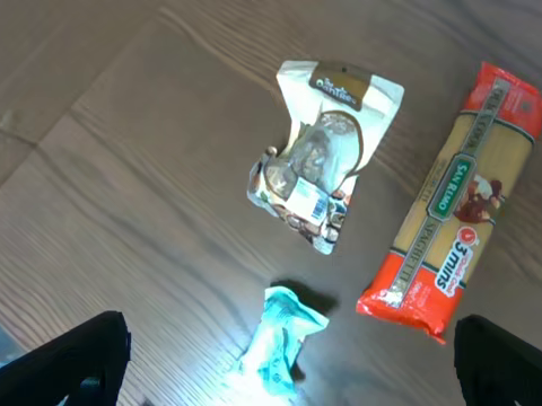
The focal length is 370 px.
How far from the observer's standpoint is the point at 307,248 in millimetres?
434

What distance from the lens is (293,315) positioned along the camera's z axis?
1.234 feet

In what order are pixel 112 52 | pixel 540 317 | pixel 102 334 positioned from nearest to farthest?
pixel 102 334 → pixel 540 317 → pixel 112 52

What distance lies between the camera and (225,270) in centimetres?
44.6

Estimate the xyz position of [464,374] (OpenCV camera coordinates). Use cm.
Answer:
(4.8, 4.3, 8.8)

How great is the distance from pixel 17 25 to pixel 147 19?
164 mm

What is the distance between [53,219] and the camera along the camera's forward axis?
19.68 inches

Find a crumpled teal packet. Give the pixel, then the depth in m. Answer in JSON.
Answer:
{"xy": [282, 340], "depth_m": 0.381}

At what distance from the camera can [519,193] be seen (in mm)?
404

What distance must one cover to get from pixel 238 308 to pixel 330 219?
0.150 m

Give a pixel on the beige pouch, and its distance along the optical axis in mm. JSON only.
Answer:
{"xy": [316, 159], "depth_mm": 427}

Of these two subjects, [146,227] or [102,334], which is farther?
[146,227]

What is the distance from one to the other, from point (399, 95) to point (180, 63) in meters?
0.298

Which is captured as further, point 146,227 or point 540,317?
point 146,227

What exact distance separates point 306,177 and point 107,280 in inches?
11.04

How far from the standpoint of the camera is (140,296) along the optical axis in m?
0.459

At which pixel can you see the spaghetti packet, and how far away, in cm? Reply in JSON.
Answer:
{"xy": [457, 203], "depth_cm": 38.3}

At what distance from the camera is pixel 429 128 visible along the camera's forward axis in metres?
0.437

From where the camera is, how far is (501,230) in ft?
1.310

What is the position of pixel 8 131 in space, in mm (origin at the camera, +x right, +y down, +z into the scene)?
(-341, -93, 492)
